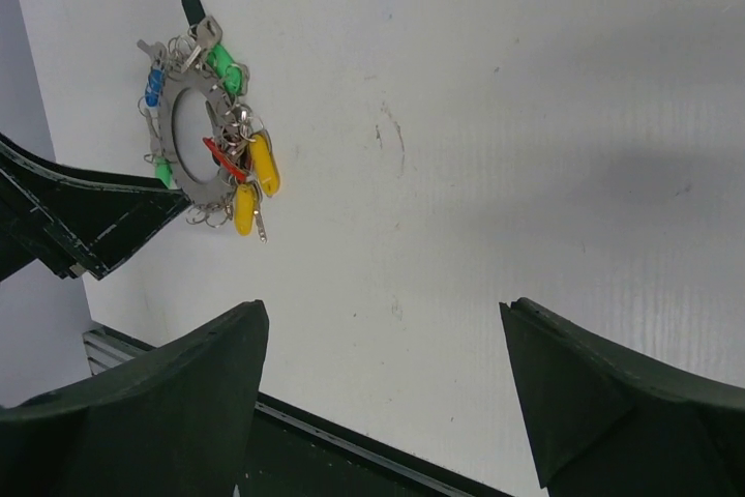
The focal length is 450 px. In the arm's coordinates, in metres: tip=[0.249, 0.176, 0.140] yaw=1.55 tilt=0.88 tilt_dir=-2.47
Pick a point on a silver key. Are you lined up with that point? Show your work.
Silver key: pixel (208, 31)
Going straight down, the gripper lands at: (527, 240)
Error right in the image ~ -0.275 m
Error up in the image ~ 0.142 m
Image right, in the arm's axes = (cos(yaw), sin(yaw)) = (cos(1.55), sin(1.55)) = (0.021, 1.000)
Image up, in the arm's axes = (-sin(yaw), cos(yaw)) = (-1.000, 0.021)
Move = error right * image right + error up * image up = -0.275 * (0.021, 1.000) + 0.142 * (-1.000, 0.021) = (-0.148, -0.272) m
Target = tip + move = (0.249, 0.176) + (-0.148, -0.272) = (0.101, -0.096) m
Distance to move = sqrt((-0.148)**2 + (-0.272)**2) = 0.310 m
Lined up (within 0.02 m)? 0.310 >= 0.02, so no
